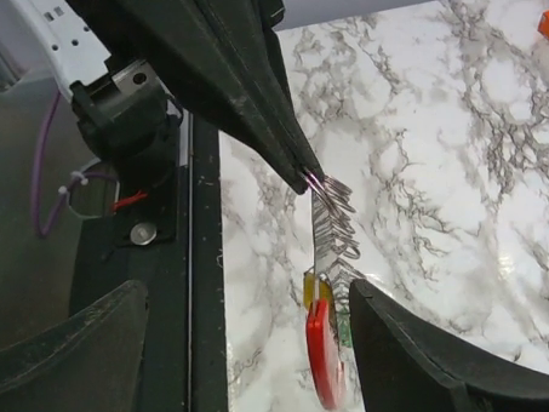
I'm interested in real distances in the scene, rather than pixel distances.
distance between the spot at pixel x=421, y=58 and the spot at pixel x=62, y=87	0.440 meters
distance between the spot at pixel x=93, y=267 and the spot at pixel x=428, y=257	0.344 meters
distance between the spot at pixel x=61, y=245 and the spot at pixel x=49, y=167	0.135 meters
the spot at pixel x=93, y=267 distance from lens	0.503 meters
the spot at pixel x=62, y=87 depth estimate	0.444 meters
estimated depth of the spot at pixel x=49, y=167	0.611 meters
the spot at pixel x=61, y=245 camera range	0.529 meters
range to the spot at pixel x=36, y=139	0.650 meters
